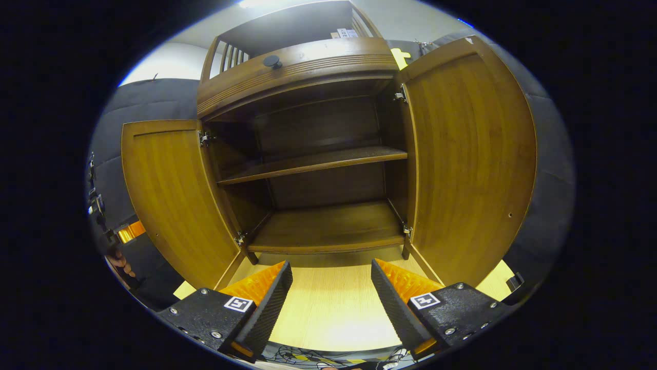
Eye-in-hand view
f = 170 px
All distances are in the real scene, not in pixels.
Tell me how far it is between the spot at pixel <246, 223> and the spot at pixel <404, 225>.
Going straight from the spot at pixel <246, 223> to the spot at pixel <404, 225> covers 54.2 centimetres.

Am I right that the spot at pixel <339, 173> is closer to the camera than the spot at pixel <251, 190>, or not? (Y/N)
N

Tell me the distance between the camera and the spot at pixel <208, 155>.
The spot at pixel <208, 155> appears at a camera distance of 38.0 centimetres.

How distant is the spot at pixel <251, 190> from the spot at pixel <232, 221>?
The Euclidean distance from the spot at pixel <232, 221> to the spot at pixel <251, 190> measures 18.6 centimetres.

Estimate the camera's range to the spot at pixel <404, 225>.
The spot at pixel <404, 225> appears at a camera distance of 43.7 centimetres.

between the spot at pixel <329, 130> and the spot at pixel <246, 223> which is further from camera
Of the spot at pixel <329, 130> and the spot at pixel <246, 223>, the one with the larger depth is the spot at pixel <329, 130>.

